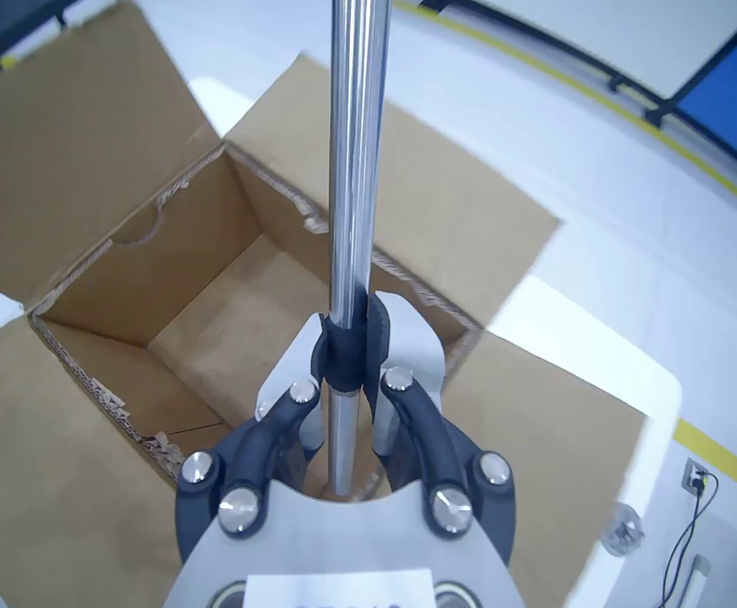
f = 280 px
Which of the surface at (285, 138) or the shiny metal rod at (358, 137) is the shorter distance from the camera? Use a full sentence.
From the camera's viewpoint, the closer of the surface at (285, 138) and the shiny metal rod at (358, 137) is the shiny metal rod at (358, 137).
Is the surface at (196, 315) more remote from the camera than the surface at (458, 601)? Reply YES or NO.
YES
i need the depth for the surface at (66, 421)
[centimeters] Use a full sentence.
The distance from the camera to the surface at (66, 421) is 18.4 centimetres.
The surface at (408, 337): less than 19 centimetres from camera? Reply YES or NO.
YES
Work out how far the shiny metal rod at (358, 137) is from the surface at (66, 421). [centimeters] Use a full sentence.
The real-world distance between the shiny metal rod at (358, 137) and the surface at (66, 421) is approximately 26.8 centimetres.
